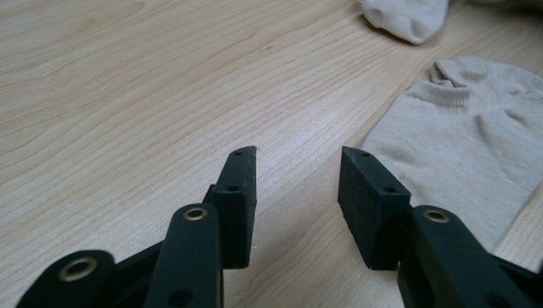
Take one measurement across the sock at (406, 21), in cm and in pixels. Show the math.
Physical span ≈ 6.5 cm
Opposite edges: (369, 21), (443, 21)
Span in pixels = 443 - 369 = 74 px
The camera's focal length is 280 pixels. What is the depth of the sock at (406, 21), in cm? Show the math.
Depth = focal length × physical span / span in pixels = 280 × 6.5 / 74 = 24.6 cm
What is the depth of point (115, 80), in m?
0.19
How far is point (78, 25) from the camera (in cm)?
22.0
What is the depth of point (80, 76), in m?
0.19
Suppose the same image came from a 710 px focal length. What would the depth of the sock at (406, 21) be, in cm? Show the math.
Depth = focal length × physical span / span in pixels = 710 × 6.5 / 74 = 62.4 cm
